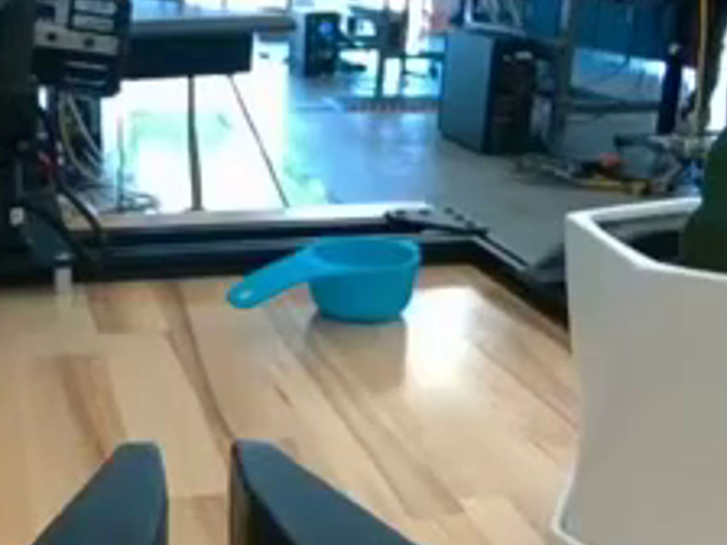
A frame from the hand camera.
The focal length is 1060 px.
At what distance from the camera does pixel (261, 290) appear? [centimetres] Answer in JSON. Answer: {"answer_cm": 66.0}
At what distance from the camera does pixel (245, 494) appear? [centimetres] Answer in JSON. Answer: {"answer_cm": 9.6}
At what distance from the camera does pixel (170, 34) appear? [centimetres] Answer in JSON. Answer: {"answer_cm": 114.7}
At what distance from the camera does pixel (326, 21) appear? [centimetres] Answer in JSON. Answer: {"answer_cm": 550.4}
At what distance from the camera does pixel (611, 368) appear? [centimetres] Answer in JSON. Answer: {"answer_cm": 39.5}
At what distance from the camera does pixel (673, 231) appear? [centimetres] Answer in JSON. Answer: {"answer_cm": 45.1}
